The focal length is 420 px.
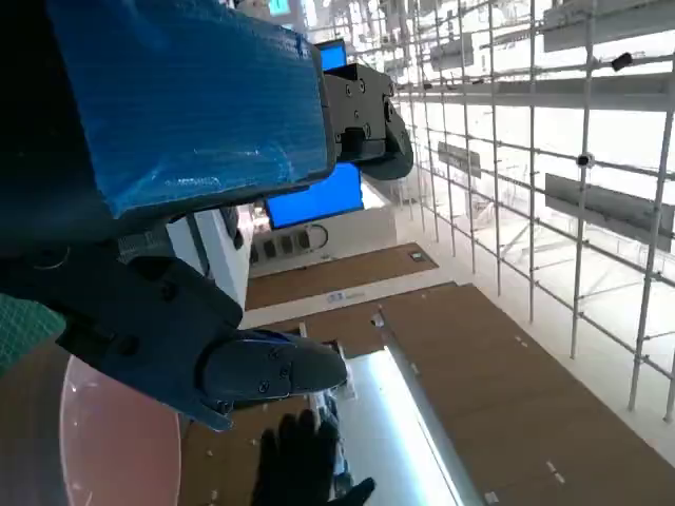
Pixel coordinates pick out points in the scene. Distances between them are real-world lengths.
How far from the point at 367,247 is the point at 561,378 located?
262.4 centimetres

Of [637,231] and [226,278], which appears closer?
[226,278]

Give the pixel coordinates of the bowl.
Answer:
[117, 444]

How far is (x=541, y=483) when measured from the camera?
199.7 centimetres

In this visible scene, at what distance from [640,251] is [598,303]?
0.53m

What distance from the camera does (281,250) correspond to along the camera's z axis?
459.3 cm

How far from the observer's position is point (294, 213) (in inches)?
56.48

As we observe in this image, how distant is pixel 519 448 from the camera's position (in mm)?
2180

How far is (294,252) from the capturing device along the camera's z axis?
4.63 meters

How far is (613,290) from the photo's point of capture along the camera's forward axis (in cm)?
292.7

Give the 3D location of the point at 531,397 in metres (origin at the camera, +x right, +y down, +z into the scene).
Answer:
(1.178, 0.860, 2.481)

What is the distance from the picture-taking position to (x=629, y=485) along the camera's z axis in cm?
194.8

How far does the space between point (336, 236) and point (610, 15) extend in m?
3.08

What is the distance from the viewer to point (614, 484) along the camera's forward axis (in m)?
1.96

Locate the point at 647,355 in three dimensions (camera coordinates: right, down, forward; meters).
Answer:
(2.004, 0.646, 2.638)

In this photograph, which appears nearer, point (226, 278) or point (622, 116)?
point (226, 278)

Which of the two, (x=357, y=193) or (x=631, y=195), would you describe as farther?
(x=631, y=195)

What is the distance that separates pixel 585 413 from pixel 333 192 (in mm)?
2032
